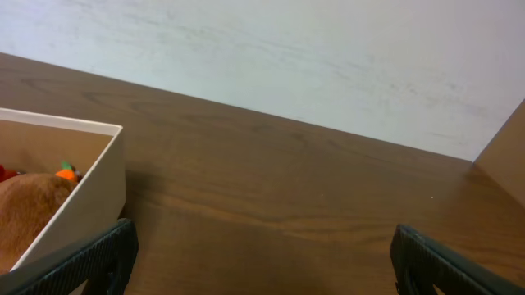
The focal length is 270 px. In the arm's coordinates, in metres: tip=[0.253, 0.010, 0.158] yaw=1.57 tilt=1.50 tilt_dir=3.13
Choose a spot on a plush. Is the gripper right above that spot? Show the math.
Plush: at (24, 217)
Spot straight below the gripper: below the image
Gap right in the image ≈ -0.150 m
Gap up in the image ≈ 0.067 m
Image right, in the arm's axes = (cos(yaw), sin(yaw)) = (cos(1.57), sin(1.57)) = (0.001, 1.000)
Image up, in the arm's axes = (-sin(yaw), cos(yaw)) = (-1.000, 0.001)
Move = gap right × image right + gap up × image up = -0.150 × (0.001, 1.000) + 0.067 × (-1.000, 0.001) = (-0.067, -0.150) m
New position = tip + move = (0.253, 0.010) + (-0.067, -0.150) = (0.186, -0.140) m
Distance to move = √((-0.067)² + (-0.150)²) = 0.164 m
Lined up (within 0.02 m)? 0.164 ≥ 0.02, so no
